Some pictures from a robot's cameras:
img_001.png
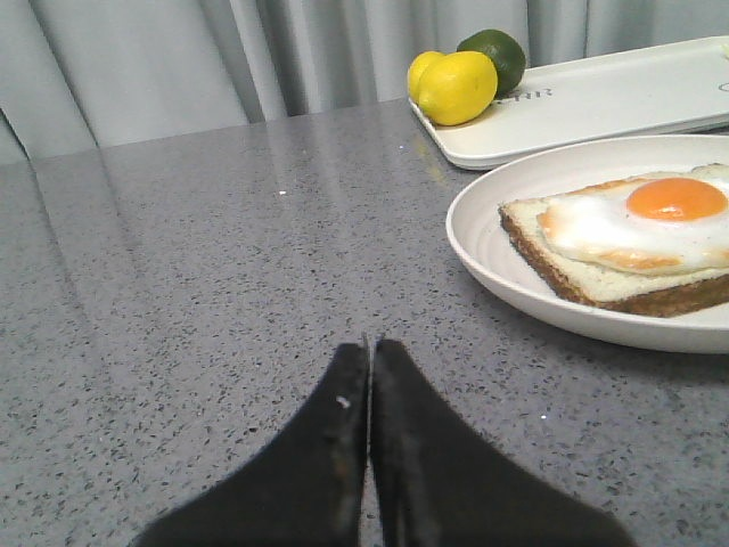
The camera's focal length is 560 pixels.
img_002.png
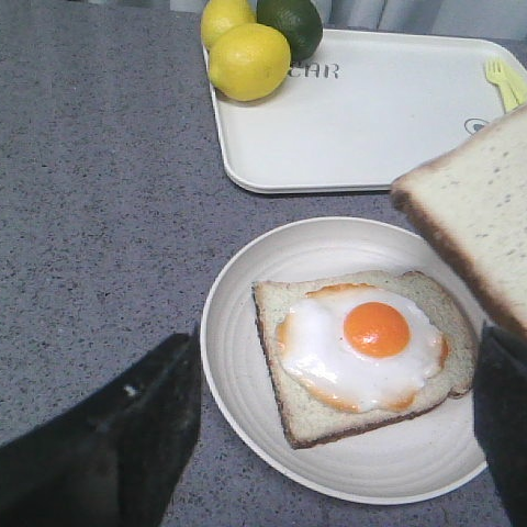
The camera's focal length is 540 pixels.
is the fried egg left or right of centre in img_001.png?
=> right
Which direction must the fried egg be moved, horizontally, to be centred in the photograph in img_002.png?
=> left
